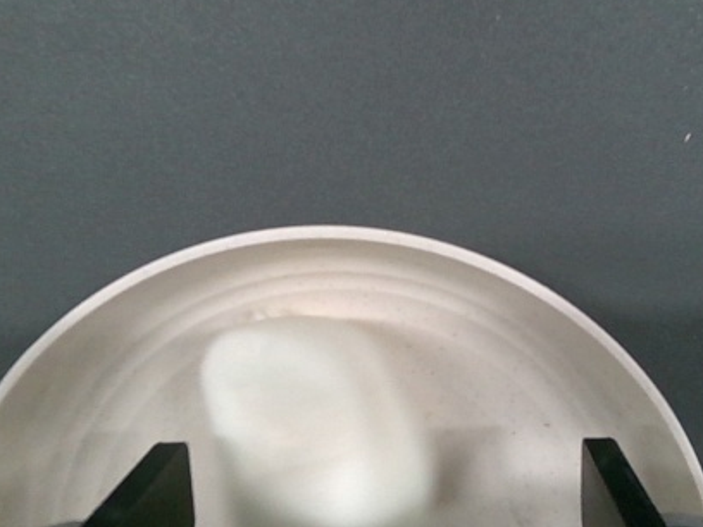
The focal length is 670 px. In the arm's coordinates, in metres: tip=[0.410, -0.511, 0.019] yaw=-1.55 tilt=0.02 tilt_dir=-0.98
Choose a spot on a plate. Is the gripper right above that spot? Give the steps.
Plate: at (512, 378)
Going straight down, the gripper lands at: (391, 460)
Error right in the image ≈ 0.032 m
Error up in the image ≈ 0.021 m
Image right, in the arm's axes = (cos(yaw), sin(yaw)) = (cos(-1.55), sin(-1.55)) = (0.021, -1.000)
Image up, in the arm's axes = (-sin(yaw), cos(yaw)) = (1.000, 0.021)
Move = error right · image right + error up · image up = 0.032 · (0.021, -1.000) + 0.021 · (1.000, 0.021) = (0.022, -0.032) m
New position = tip + move = (0.410, -0.511) + (0.022, -0.032) = (0.432, -0.543) m
Distance to move = √(0.022² + (-0.032)²) = 0.039 m
Lined up (within 0.02 m)? 0.039 ≥ 0.02, so no
